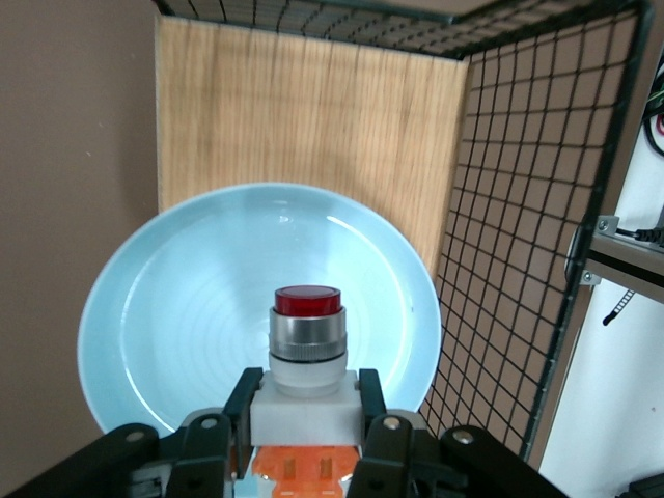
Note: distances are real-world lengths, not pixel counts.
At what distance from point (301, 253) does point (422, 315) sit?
0.077 meters

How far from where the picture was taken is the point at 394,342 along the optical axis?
237mm

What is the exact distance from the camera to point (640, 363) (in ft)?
1.744

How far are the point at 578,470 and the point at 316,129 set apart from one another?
639 millimetres

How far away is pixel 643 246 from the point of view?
0.387 meters

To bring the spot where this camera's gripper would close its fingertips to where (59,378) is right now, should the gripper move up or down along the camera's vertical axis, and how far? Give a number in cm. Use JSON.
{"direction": "down", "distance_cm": 5.4}

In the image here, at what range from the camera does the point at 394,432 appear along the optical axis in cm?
11.3

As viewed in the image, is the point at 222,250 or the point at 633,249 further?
the point at 633,249

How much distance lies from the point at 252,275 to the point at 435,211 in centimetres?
10.6

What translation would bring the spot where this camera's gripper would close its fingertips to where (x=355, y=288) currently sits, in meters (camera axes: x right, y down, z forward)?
(0.021, -0.043, 0.060)

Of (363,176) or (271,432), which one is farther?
(363,176)

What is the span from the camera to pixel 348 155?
8.05 inches

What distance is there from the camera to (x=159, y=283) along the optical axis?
0.200m

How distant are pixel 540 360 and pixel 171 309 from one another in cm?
18.0

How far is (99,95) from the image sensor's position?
1.024 feet

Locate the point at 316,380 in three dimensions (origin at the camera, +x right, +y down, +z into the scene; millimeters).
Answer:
(-6, 43, 135)

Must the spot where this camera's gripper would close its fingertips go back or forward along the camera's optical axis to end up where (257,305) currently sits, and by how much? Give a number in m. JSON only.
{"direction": "forward", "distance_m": 0.052}

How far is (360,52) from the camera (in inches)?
7.49

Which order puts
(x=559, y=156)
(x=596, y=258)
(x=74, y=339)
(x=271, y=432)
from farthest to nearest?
(x=596, y=258)
(x=74, y=339)
(x=559, y=156)
(x=271, y=432)

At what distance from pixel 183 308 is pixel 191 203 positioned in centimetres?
6.1

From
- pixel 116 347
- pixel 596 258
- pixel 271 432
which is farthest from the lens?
pixel 596 258

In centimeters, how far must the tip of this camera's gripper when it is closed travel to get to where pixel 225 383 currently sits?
8.1

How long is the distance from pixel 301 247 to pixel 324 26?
0.104 m

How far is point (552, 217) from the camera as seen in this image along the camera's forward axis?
18.1cm

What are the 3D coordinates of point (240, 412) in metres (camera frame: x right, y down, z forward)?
(-0.030, 0.050, 0.126)

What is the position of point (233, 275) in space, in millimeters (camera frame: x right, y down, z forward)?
(-53, 11, 209)

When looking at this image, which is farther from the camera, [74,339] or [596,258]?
[596,258]
